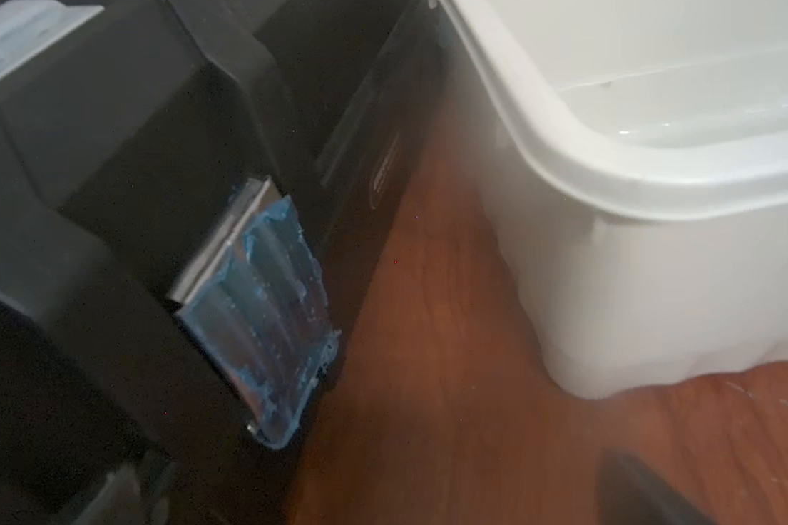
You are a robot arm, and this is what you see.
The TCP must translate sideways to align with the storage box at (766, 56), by 268 mm right.
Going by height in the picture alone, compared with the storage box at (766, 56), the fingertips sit lower.
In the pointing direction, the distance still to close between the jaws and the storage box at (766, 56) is 274 mm.
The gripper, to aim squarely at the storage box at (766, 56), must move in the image up.
